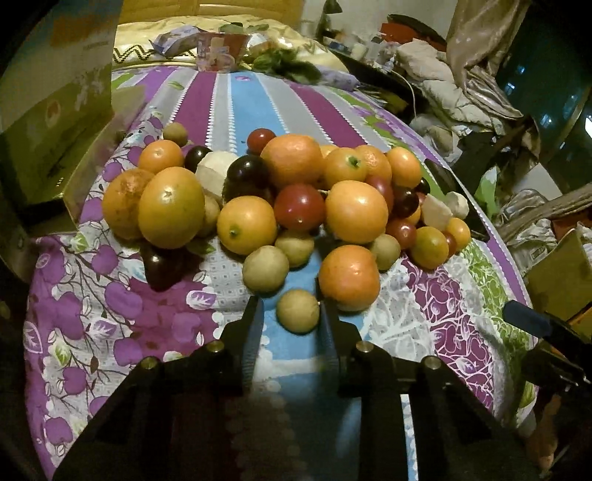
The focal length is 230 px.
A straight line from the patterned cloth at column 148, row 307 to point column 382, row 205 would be 0.14 m long.
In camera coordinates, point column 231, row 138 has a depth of 0.20 m.
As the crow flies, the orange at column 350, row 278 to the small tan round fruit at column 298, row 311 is 0.03 m.
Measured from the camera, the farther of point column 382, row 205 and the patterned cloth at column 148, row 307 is point column 382, row 205.
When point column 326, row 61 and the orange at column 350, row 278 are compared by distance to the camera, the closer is the orange at column 350, row 278.
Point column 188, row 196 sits 0.09 m from the camera.
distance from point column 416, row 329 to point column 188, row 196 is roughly 0.16 m
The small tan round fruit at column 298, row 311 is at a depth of 0.11 m.
